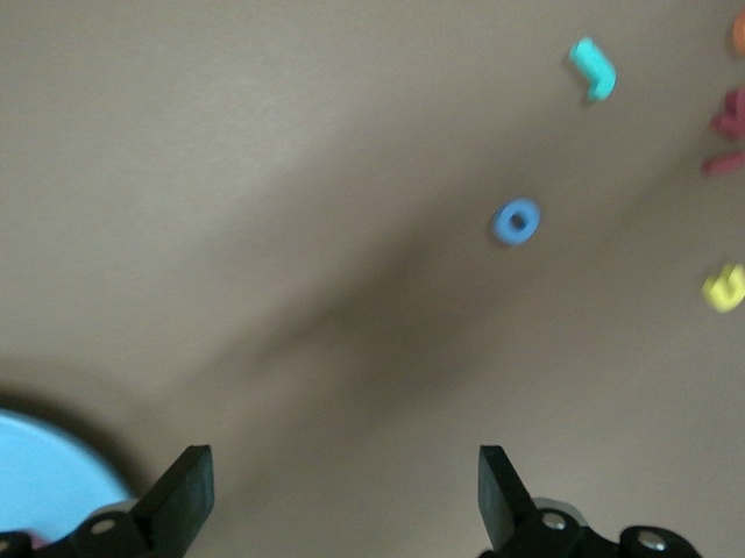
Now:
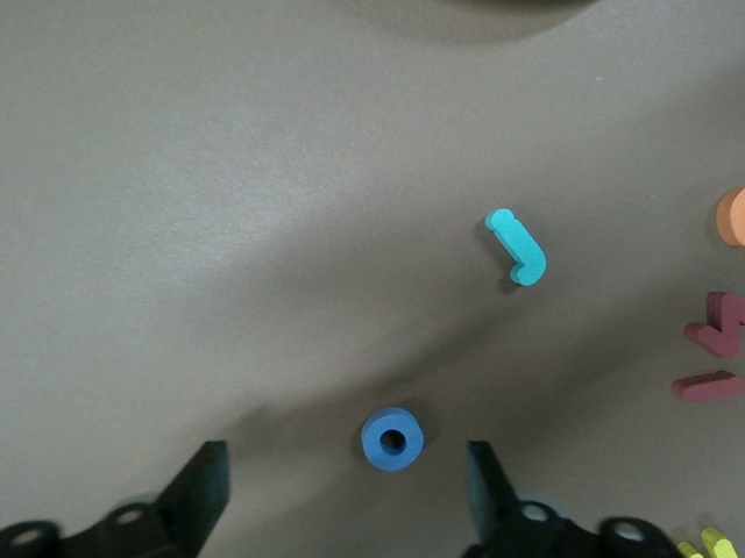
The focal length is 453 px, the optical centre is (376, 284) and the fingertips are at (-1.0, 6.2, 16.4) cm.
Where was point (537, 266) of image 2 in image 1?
[609, 81]
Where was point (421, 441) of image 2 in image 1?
[538, 218]
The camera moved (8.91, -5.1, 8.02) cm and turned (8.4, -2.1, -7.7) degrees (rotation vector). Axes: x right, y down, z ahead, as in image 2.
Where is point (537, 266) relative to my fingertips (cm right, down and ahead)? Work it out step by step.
Match in image 1: (609, 81)
Lens distortion: small
With the camera's turn undone = (609, 81) rotated by (-8.4, 2.1, 7.7) degrees = (639, 185)
Parallax in x = 639 − 537 = 102 px
Pixels from centre = 639 − 376 = 263 px
Depth = (focal length × move right − pixels from centre × move ahead) / parallax = (453 × 8.91 − 263 × 8.02) / 102 = (4036.23 − 2109.26) / 102 = 1926.97 / 102 = 18.9 cm
Right of the camera = (x − centre x) × depth / focal length = (537 − 376) × 18.9 / 453 = 6.7 cm
Down from the camera = (y − centre y) × depth / focal length = (266 − 284) × 18.9 / 453 = -0.8 cm
Offset = (right, down, depth) − fingertips = (6.7, -0.8, 18.9) − (-1.0, 6.2, 16.4) = (7.7, -7.0, 2.5) cm
Would closing now pinch that exact spot? no
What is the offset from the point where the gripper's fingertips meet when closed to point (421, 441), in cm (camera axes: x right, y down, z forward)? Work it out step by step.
Match in image 1: (538, 218)
Lens distortion: small
With the camera's turn undone = (538, 218) rotated by (-8.4, 2.1, 7.7) degrees = (559, 308)
Parallax in x = 559 − 421 = 138 px
Pixels from centre = 559 − 376 = 183 px
Depth = (focal length × move right − pixels from centre × move ahead) / parallax = (453 × 8.91 − 183 × 8.02) / 138 = (4036.23 − 1467.66) / 138 = 2568.57 / 138 = 18.6 cm
Right of the camera = (x − centre x) × depth / focal length = (421 − 376) × 18.6 / 453 = 1.8 cm
Down from the camera = (y − centre y) × depth / focal length = (441 − 284) × 18.6 / 453 = 6.4 cm
Offset = (right, down, depth) − fingertips = (1.8, 6.4, 18.6) − (-1.0, 6.2, 16.4) = (2.8, 0.2, 2.2) cm
Would closing now pinch that exact spot? no
